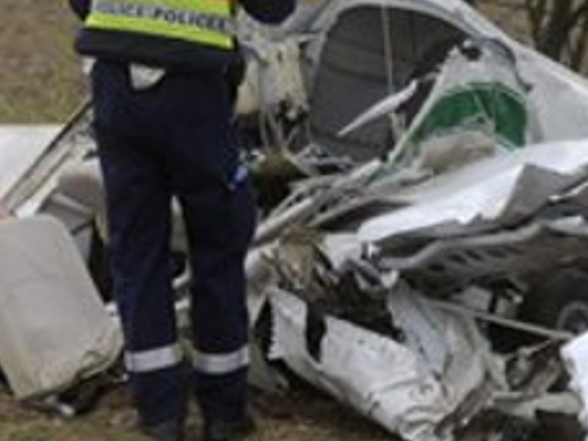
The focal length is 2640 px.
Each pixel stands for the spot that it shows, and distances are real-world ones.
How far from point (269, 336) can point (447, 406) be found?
0.90 meters

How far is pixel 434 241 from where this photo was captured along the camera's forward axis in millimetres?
7317

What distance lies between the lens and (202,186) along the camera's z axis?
733cm

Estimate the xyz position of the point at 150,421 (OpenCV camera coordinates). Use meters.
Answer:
(-0.40, 0.56, 7.37)

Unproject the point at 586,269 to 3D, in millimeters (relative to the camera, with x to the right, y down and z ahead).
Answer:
(831, 139, 7471)

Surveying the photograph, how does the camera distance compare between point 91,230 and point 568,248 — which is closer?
point 568,248

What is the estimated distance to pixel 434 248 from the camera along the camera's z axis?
730 centimetres

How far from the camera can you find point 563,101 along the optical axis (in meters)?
8.63

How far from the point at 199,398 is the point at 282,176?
1.30 m

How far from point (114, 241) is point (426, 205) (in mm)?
909

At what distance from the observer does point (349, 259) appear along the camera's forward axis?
24.6 ft

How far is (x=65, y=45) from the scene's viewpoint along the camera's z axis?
24.1 m

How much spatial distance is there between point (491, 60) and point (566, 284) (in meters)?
1.27

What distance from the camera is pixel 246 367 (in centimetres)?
743

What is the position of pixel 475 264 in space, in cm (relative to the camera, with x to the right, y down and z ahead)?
(51, 12, 735)

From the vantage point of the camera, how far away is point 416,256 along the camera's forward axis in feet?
24.1

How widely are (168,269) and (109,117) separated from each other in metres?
0.46

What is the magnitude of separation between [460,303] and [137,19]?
47.8 inches

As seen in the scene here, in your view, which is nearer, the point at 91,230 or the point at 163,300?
the point at 163,300

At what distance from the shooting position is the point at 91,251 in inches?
348
